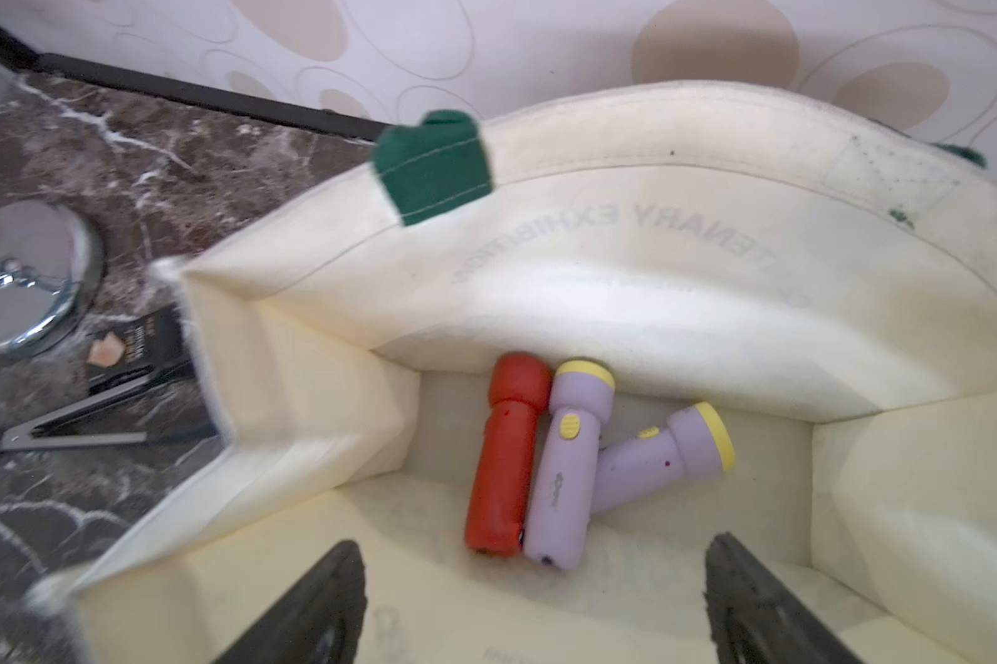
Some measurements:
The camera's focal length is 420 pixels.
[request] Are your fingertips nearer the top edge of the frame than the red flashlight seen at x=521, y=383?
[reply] no
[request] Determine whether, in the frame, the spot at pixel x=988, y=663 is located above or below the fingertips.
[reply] below
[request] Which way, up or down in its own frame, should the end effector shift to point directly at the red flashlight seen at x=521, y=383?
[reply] down
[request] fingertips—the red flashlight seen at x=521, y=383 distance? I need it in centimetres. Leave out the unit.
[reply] 20.0
